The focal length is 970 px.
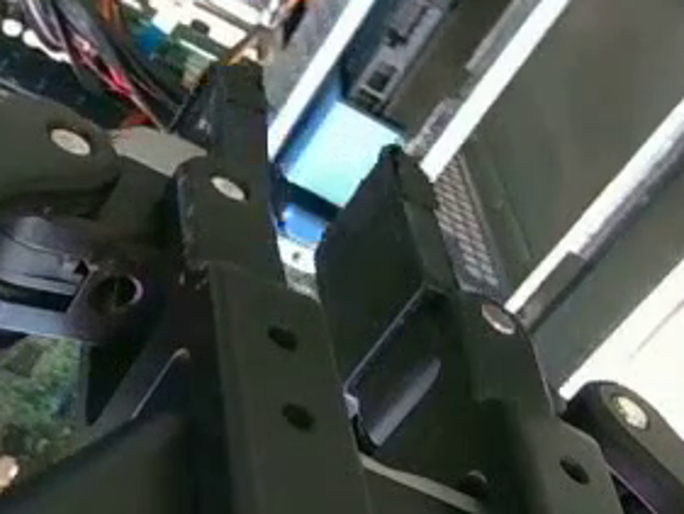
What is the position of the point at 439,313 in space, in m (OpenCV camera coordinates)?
(0.012, 0.007, 0.124)

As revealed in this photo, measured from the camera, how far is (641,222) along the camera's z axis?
0.250 m

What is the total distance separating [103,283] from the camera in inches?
4.15

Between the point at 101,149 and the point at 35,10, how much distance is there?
22.2cm

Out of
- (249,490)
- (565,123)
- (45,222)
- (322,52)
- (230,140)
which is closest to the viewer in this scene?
(249,490)

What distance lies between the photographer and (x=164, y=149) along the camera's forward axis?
0.123 m

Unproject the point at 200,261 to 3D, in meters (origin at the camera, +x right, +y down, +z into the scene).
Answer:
(-0.015, 0.000, 0.100)

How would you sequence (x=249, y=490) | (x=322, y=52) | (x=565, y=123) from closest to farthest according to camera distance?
(x=249, y=490), (x=322, y=52), (x=565, y=123)

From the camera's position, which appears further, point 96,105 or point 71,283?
point 96,105

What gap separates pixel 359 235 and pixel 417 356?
3.0 centimetres

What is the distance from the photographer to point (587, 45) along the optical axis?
0.343 m

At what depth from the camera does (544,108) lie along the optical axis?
355mm

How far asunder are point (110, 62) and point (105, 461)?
262 mm

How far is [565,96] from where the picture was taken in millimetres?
342

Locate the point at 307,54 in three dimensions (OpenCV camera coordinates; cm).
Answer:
(-0.9, -5.5, 26.0)

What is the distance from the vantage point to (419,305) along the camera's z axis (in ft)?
0.414

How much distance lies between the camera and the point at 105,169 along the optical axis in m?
0.104

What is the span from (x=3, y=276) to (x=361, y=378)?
5.0 centimetres

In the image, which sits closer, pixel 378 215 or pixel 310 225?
pixel 378 215

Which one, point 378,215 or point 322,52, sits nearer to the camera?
point 378,215

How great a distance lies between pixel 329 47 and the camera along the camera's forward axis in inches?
9.71

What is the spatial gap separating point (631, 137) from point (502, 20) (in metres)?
0.073

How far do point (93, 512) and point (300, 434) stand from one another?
18 millimetres
